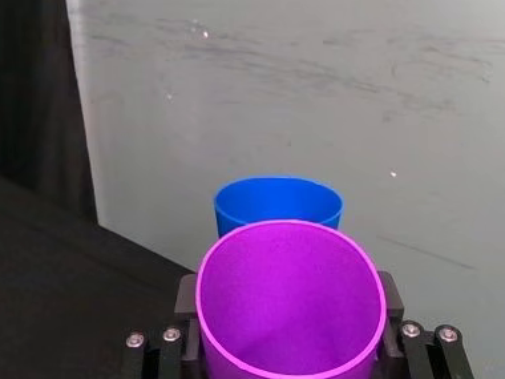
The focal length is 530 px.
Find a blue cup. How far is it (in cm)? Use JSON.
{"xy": [255, 198], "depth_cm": 28.9}
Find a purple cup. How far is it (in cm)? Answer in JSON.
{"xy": [289, 291], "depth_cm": 17.0}
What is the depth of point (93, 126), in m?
1.068
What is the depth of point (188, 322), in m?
0.145
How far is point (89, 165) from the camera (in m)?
1.066
